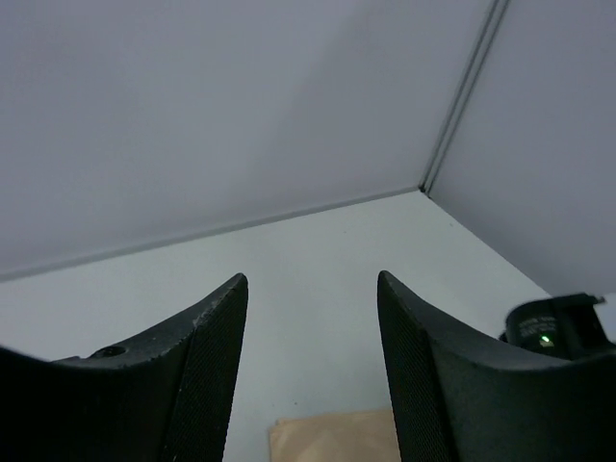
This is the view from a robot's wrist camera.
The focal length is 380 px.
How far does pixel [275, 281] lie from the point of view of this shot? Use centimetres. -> ~64.9cm
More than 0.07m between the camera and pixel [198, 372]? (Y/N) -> Y
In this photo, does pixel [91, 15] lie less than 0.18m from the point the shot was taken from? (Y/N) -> N
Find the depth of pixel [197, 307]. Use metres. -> ~0.110m
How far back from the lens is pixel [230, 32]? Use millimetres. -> ~527mm
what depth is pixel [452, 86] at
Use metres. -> ~0.840m
